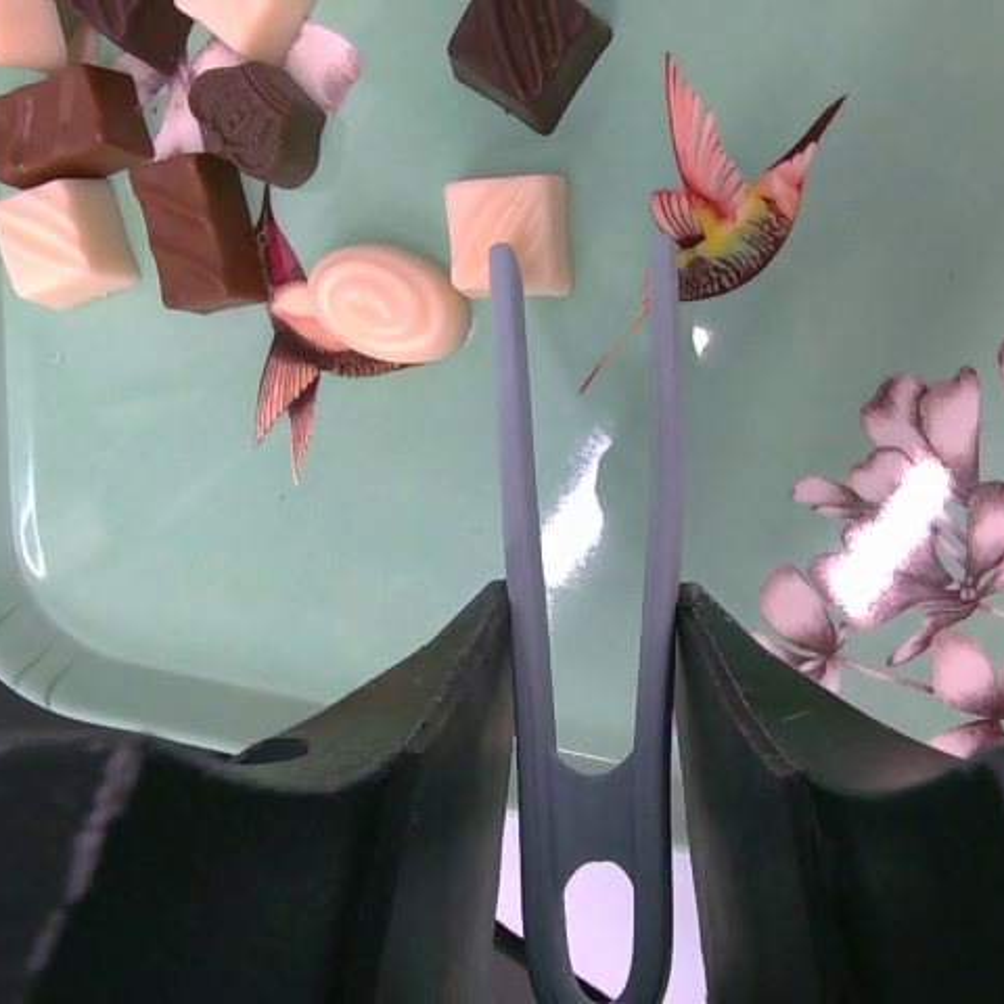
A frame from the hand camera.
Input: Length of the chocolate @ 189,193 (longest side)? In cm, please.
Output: 3.4
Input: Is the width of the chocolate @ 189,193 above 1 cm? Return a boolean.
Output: true
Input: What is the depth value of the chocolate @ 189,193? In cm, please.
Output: 18.6
